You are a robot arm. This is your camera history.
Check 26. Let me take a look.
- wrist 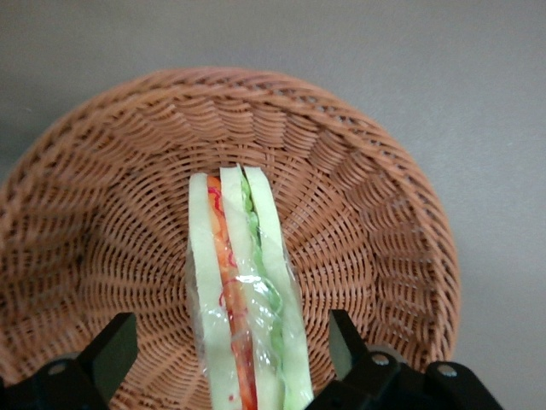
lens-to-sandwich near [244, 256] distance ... 170 mm
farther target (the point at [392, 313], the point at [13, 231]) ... the point at [392, 313]
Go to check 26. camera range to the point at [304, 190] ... 226 mm
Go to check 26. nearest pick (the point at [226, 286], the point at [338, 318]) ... the point at [338, 318]
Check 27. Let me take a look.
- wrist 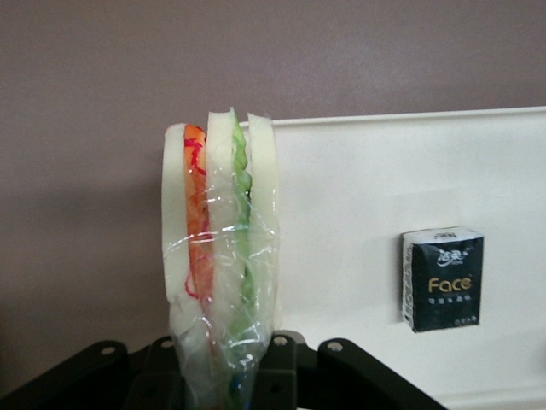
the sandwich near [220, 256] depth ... 123 mm
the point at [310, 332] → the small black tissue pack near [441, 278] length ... 111 mm
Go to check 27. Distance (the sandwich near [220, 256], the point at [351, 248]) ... 159 mm
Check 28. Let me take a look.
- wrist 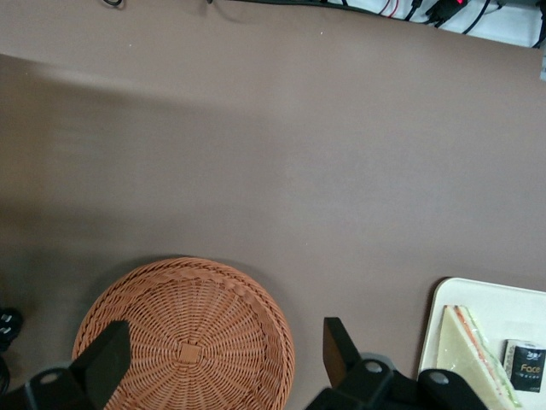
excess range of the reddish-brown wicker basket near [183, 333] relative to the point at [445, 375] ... 382 mm
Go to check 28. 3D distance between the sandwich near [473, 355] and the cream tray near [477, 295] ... 96 mm
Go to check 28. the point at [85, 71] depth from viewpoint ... 462 mm
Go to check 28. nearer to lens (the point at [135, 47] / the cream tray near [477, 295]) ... the point at [135, 47]
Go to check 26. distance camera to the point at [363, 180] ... 206 mm
